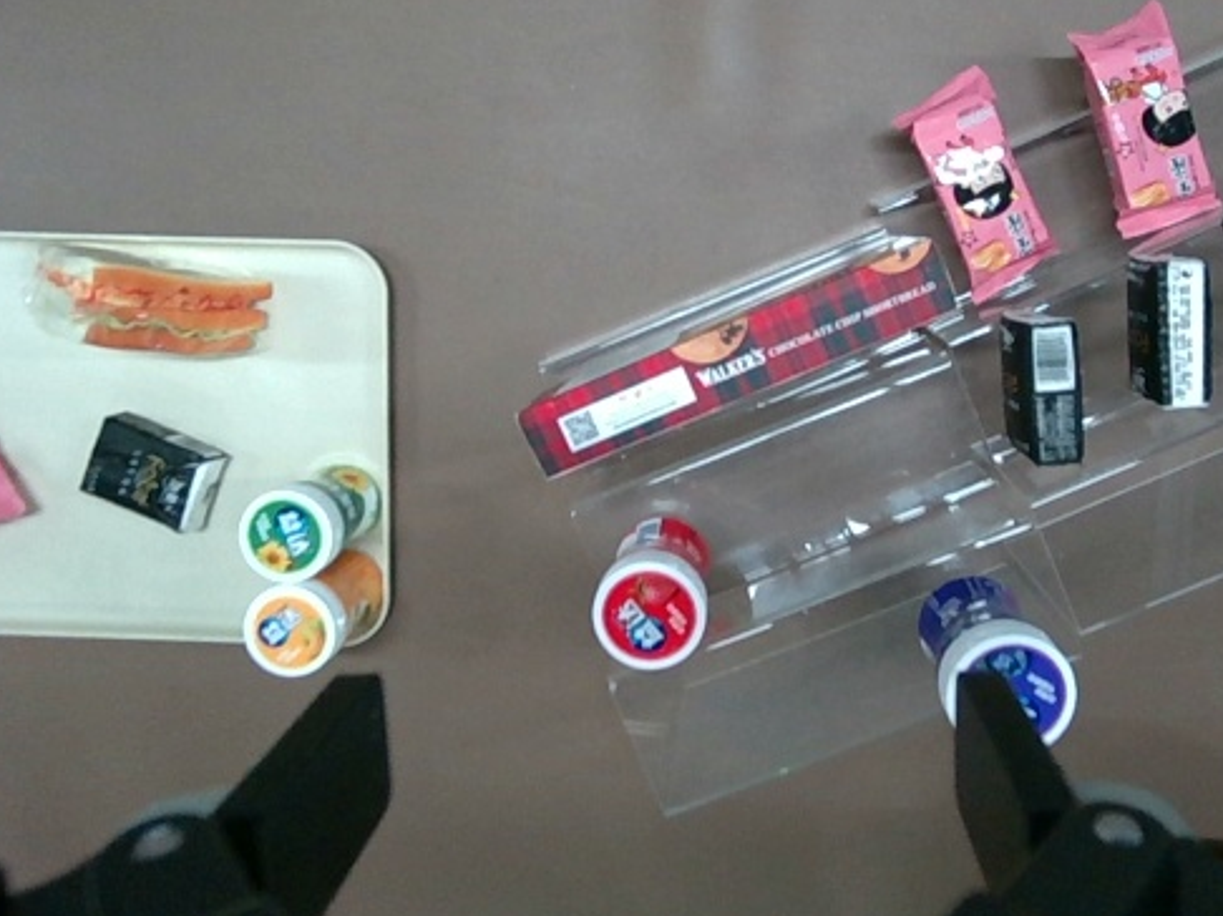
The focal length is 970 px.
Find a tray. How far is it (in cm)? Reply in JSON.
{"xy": [1, 376], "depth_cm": 63.0}
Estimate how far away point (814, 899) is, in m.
0.661
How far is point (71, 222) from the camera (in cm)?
62.3
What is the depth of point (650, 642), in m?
0.467
